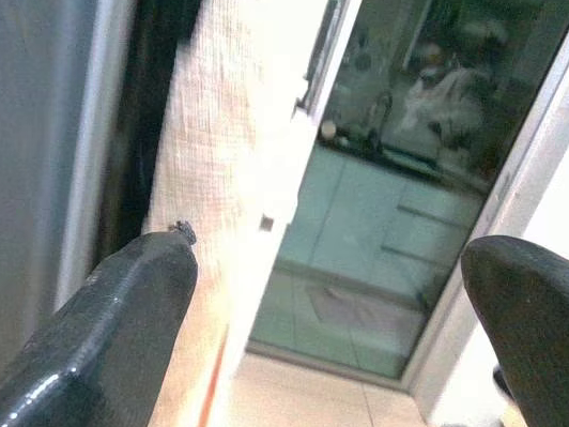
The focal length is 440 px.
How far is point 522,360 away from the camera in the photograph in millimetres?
77

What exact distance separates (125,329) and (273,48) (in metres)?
0.072

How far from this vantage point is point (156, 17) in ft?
0.295

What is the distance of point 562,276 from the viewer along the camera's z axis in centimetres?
7.2

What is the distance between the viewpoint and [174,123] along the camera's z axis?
98 mm

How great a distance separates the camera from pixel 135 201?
0.104 meters

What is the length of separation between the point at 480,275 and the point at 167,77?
7.9cm

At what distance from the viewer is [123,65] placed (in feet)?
0.298

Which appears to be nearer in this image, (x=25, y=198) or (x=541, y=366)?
(x=541, y=366)

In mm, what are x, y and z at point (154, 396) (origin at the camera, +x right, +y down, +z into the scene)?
(-24, 33, 80)

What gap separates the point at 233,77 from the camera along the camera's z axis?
100mm

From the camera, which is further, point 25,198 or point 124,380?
point 25,198

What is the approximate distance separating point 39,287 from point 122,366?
59 mm

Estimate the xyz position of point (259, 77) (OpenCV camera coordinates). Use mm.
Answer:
(-6, -33, 105)

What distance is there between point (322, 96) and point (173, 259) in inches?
35.55

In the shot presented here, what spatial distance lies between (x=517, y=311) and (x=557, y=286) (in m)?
0.011

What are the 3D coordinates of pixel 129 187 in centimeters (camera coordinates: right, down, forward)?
(-3.6, -0.6, 10.3)

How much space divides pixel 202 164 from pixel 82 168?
0.026 meters

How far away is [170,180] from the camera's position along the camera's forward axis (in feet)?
0.342

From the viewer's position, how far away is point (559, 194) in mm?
1051
